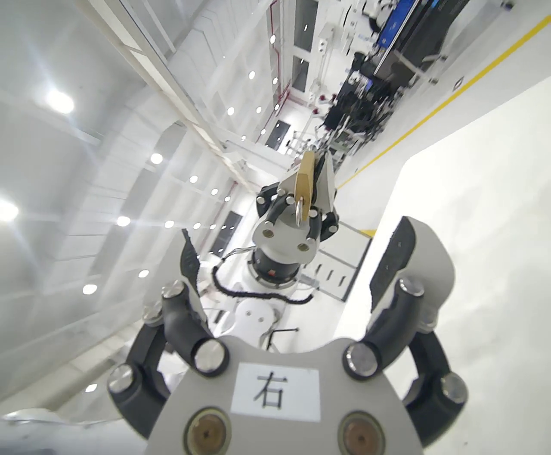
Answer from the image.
The distance separating the brass padlock near (306, 180) and the desk near (474, 194) is roughly 0.31 m.
From the look of it, the brass padlock near (306, 180) is 0.15 m from the camera.
A string stretched from the point at (215, 248) to the point at (320, 262) would measure 5.48 m.
Of the point at (78, 305) and the desk near (474, 194), the camera is farther from the point at (78, 305).
The camera is separated from the point at (320, 262) by 2.08 m.
